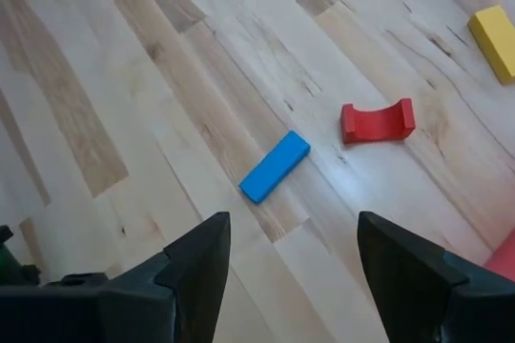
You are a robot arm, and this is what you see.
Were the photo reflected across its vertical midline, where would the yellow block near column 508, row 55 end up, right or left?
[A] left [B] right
A
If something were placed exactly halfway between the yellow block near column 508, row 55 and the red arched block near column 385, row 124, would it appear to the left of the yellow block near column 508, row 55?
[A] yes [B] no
A
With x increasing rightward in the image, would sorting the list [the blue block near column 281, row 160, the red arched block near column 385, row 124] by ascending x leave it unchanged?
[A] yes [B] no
A
